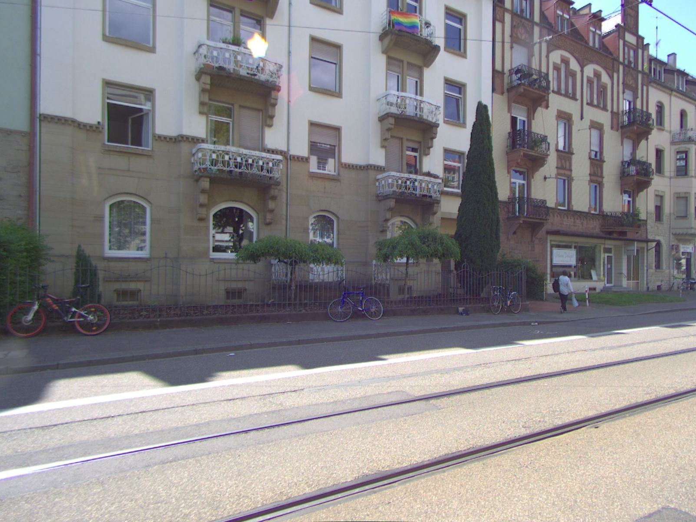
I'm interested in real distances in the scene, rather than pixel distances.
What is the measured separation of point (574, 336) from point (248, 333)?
282 inches

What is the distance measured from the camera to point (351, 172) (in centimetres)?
1910

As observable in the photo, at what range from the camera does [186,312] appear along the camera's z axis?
35.0 feet

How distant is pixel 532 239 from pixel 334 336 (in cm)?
1946

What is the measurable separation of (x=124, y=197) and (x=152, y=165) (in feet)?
4.92

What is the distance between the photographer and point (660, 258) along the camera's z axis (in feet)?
106

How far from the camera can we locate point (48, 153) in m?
13.6

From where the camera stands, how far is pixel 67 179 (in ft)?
45.5

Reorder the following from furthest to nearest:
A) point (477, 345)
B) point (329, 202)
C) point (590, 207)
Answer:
point (590, 207) > point (329, 202) > point (477, 345)

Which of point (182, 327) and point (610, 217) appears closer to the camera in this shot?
point (182, 327)

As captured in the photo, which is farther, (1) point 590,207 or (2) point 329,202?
(1) point 590,207

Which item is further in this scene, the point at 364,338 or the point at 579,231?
the point at 579,231

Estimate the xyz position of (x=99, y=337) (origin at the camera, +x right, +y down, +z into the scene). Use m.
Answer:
(-4.77, 1.42, 8.43)

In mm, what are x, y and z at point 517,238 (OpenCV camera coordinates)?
(9778, -1269, 24351)

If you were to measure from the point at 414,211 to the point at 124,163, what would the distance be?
1207cm

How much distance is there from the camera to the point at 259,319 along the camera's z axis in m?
10.8

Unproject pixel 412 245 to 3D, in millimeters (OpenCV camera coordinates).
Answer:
(2159, -518, 14326)

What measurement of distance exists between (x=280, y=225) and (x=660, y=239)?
3102 cm

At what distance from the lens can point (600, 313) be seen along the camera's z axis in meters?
14.6

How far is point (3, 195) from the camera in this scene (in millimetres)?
13252

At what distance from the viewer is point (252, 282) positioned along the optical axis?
1652 centimetres

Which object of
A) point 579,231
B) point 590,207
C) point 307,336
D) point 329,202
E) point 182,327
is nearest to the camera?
point 307,336

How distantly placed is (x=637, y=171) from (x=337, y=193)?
905 inches
